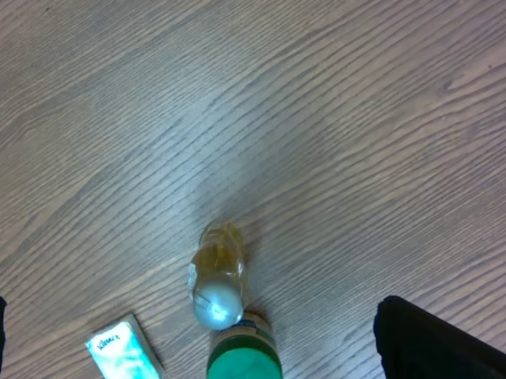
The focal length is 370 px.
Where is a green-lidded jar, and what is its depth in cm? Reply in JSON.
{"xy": [243, 363], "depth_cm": 30.8}
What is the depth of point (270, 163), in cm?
38.6
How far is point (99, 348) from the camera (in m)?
0.379
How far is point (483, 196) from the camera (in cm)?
36.9
